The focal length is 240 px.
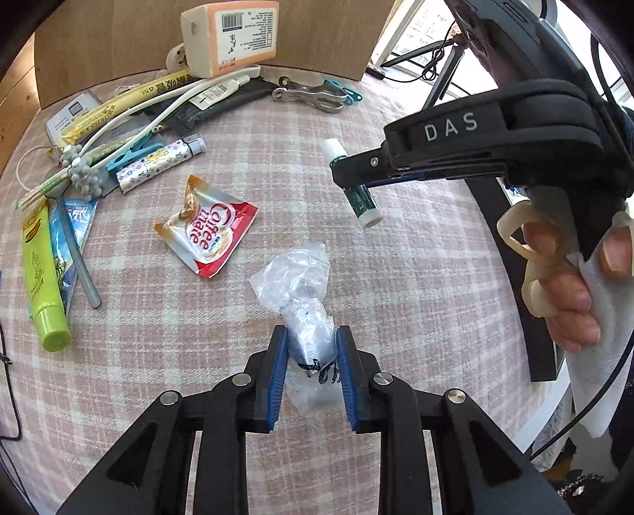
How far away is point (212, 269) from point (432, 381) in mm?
199

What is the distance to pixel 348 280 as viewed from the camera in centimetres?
18.2

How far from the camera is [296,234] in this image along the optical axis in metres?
0.181

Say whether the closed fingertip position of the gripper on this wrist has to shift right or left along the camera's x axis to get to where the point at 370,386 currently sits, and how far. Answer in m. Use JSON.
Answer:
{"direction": "right", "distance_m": 0.020}

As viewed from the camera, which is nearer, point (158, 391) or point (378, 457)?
point (158, 391)

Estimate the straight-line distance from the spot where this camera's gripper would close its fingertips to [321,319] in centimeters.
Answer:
1.5

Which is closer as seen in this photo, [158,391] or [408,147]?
[408,147]

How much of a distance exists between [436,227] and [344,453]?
0.747 feet

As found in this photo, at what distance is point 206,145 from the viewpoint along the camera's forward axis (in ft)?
0.599

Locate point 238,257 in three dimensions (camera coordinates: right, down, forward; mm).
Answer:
(-52, -8, 163)

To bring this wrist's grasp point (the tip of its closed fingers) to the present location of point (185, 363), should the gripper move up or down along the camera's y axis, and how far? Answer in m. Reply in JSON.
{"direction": "down", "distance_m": 0.026}

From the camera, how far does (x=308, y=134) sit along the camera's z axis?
0.219 meters

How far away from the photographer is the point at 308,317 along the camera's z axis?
11.9 centimetres

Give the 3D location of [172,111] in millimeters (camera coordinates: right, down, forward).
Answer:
(-125, -139, 154)

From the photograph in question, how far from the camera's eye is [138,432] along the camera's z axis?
0.150 feet

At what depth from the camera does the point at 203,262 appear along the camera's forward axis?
0.501 ft

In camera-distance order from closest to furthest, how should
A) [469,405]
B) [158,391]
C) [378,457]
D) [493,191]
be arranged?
[469,405], [158,391], [378,457], [493,191]

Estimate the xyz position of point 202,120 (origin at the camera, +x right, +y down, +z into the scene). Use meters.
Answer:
(-0.104, -0.139, 0.180)

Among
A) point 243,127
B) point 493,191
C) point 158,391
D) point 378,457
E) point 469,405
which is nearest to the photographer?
point 469,405

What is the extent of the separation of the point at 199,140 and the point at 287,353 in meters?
0.182

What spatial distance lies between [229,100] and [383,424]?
0.887 ft

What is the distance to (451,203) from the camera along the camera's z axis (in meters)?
0.254

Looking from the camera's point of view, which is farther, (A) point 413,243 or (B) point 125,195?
(A) point 413,243

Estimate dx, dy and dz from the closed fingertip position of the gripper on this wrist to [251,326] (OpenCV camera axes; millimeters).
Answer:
(-40, 3, 21)

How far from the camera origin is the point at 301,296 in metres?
0.130

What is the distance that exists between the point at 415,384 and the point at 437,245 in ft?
0.445

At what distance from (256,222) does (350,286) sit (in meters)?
0.085
